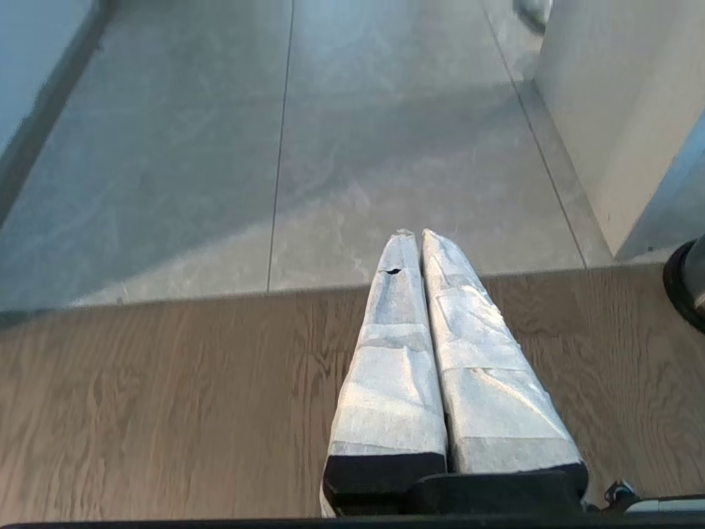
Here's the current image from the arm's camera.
estimated depth of point (x=176, y=319) (cm) = 88.8
point (x=42, y=210) depth from viewpoint (cm) = 108.5
farther from camera (point (x=120, y=192) vs point (x=529, y=37)) = point (x=529, y=37)
point (x=183, y=446) distance from lens (cm) = 74.9
Euclidean point (x=120, y=192)–point (x=73, y=422) (cm) = 53.3
